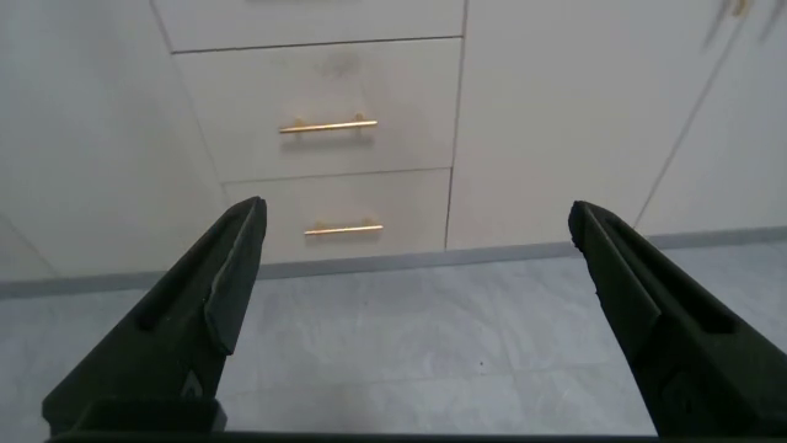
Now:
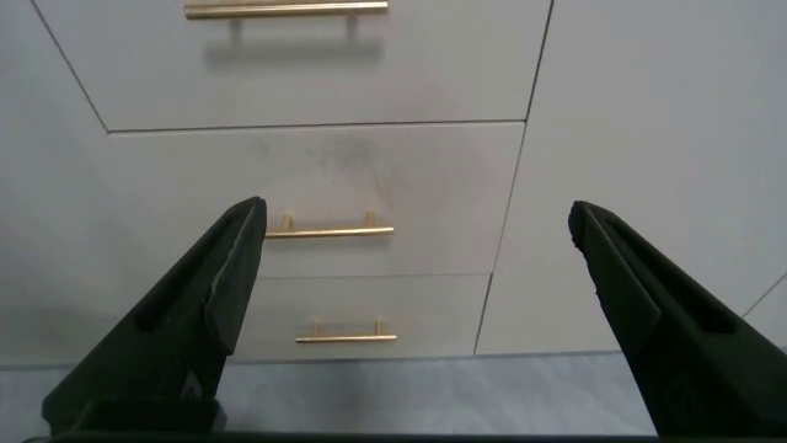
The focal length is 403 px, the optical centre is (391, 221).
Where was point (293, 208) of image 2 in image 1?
[302, 113]
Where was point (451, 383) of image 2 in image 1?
[429, 282]
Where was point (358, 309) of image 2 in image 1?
[351, 208]
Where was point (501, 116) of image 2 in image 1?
[443, 33]
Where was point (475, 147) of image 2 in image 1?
[428, 58]
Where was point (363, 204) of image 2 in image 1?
[352, 107]
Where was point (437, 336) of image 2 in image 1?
[414, 235]
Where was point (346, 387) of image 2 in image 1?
[343, 290]
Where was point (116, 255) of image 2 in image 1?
[169, 158]
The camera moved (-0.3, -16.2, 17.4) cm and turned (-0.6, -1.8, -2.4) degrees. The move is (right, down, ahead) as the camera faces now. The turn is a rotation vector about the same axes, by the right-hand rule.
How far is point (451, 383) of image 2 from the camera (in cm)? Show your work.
In image 1: (429, 282)
Lens distortion: small
Corrected for the turn = (429, 282) rotated by (0.6, 1.8, 2.4) degrees = (439, 280)
Shift in y = 280 − 383 = -103 px
Pixels from centre = 280 − 221 = 59 px
Depth = (focal length × move down − pixels from centre × move ahead) / shift = (403 × (-16.2) − 59 × 17.4) / (-103) = (-6528.6 − 1026.6) / (-103) = -7555.2 / (-103) = 73.4 cm
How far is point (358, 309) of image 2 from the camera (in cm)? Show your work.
In image 1: (351, 208)
Lens distortion: small
Corrected for the turn = (351, 208) rotated by (0.6, 1.8, 2.4) degrees = (364, 202)
Shift in y = 202 − 309 = -107 px
Pixels from centre = 202 − 221 = -19 px
Depth = (focal length × move down − pixels from centre × move ahead) / shift = (403 × (-16.2) − (-19) × 17.4) / (-107) = (-6528.6 − (-330.6)) / (-107) = -6198 / (-107) = 57.9 cm
